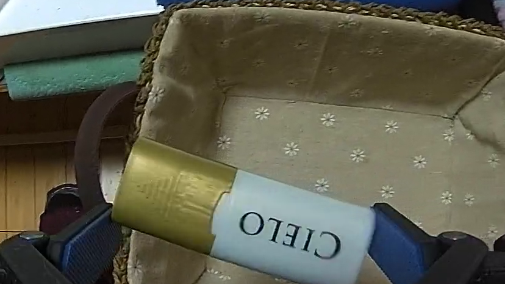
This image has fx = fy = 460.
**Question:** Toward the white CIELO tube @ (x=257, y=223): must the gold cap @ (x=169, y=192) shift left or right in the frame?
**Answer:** right

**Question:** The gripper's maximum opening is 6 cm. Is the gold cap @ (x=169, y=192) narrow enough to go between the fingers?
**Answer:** yep

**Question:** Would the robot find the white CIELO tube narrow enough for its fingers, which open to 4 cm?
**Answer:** yep

